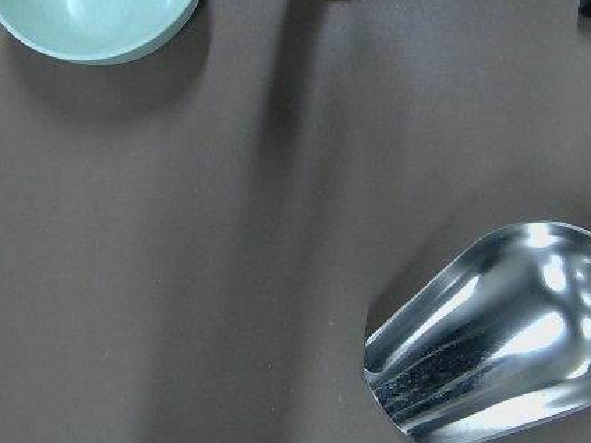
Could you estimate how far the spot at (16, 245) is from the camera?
About 39.7 cm.

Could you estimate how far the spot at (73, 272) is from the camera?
About 39.4 cm.

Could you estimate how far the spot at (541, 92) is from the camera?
About 38.7 cm.

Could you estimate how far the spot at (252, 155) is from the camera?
About 39.3 cm.

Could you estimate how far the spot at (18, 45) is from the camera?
About 40.8 cm.

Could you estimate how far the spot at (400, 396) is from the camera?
About 36.3 cm.

